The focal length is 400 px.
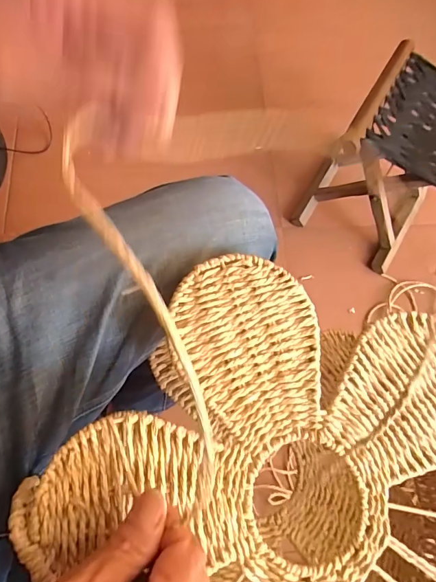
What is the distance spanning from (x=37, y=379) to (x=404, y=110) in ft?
2.310

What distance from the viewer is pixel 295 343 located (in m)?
0.307

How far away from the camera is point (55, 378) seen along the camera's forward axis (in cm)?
32.6

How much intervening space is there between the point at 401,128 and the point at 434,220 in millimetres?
311

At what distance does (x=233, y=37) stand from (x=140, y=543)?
1274mm

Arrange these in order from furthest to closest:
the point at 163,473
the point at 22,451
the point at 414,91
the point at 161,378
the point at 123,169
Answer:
the point at 414,91 → the point at 161,378 → the point at 22,451 → the point at 163,473 → the point at 123,169

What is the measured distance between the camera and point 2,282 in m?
0.318

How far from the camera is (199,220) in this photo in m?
0.324

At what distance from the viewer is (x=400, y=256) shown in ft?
2.883

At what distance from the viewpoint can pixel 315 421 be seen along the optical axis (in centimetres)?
29.8

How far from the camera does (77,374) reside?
0.319m

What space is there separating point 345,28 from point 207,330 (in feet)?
3.734

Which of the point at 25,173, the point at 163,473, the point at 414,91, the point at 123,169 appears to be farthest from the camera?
the point at 25,173

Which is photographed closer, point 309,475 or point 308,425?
point 308,425

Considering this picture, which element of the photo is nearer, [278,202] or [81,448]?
[81,448]

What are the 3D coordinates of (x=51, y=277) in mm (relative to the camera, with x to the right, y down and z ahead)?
(-140, -12, 316)

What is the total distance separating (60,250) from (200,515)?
0.737 feet

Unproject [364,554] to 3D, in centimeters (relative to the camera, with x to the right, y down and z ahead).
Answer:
(9.4, 17.4, 28.3)

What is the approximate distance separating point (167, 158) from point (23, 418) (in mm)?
234

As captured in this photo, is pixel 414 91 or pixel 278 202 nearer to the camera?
pixel 414 91

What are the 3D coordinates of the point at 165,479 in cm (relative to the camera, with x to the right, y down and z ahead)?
(-3.7, 12.6, 27.0)

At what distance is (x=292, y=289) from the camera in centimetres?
31.3

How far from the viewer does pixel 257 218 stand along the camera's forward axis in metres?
0.345
